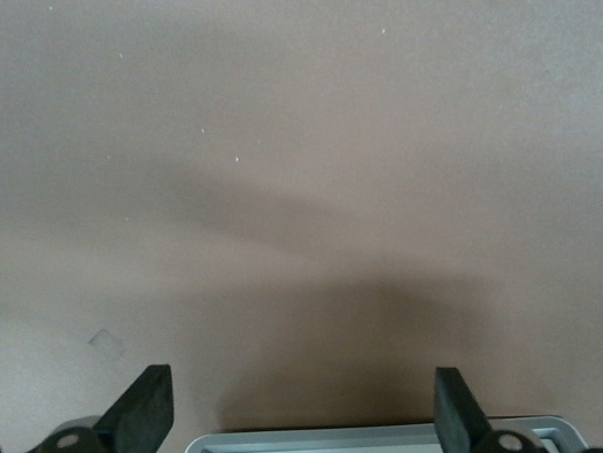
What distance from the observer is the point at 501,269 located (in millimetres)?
278

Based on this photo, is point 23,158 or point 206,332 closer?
point 23,158

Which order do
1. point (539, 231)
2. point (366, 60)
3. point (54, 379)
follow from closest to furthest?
point (366, 60) → point (539, 231) → point (54, 379)

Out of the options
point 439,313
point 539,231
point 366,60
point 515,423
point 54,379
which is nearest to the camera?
point 366,60

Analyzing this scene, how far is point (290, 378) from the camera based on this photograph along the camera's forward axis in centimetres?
33.0

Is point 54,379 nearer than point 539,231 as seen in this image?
No

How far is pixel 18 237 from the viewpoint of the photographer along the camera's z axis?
1.011 feet

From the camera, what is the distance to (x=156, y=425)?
0.142m

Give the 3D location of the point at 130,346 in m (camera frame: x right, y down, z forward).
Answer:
(-0.125, 0.088, 0.334)

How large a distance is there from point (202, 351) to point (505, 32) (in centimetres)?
28.2

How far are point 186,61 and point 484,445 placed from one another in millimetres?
233

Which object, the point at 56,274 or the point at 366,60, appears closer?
the point at 366,60

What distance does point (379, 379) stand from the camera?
12.67 inches

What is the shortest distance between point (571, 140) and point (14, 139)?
33.2cm

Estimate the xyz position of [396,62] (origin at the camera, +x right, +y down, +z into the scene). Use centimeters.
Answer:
(5.2, -8.9, 23.9)

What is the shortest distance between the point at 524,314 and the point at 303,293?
14.9 centimetres

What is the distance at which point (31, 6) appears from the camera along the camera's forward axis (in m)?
0.250

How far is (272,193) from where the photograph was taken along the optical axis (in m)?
0.276

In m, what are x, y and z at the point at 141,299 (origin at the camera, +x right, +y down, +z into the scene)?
(-0.110, 0.051, 0.317)

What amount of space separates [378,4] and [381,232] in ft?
0.428

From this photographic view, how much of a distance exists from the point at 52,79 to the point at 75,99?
16 mm

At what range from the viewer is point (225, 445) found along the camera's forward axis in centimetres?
33.5

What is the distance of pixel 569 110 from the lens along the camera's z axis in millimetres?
238
